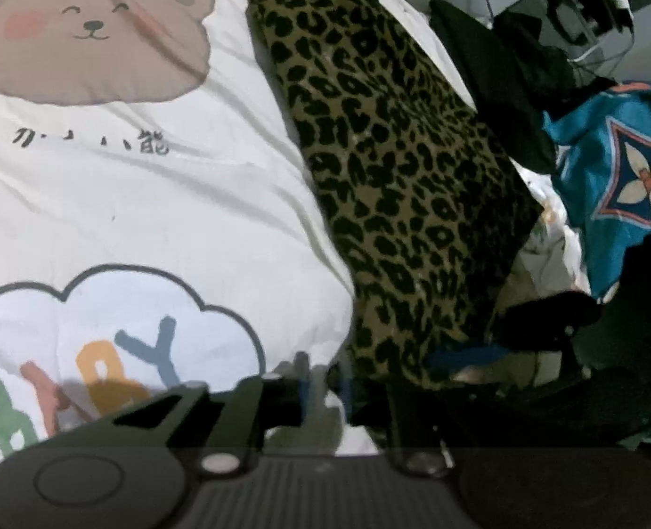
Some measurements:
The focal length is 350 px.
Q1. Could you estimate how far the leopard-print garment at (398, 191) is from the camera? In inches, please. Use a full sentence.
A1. The camera is separated from the leopard-print garment at (398, 191) by 10.6 in.

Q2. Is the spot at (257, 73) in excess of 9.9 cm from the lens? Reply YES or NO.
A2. YES

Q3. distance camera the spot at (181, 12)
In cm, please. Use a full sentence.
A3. Along the camera's viewing axis, the spot at (181, 12) is 21.5 cm out.

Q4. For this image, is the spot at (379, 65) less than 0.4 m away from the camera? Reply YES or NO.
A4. YES

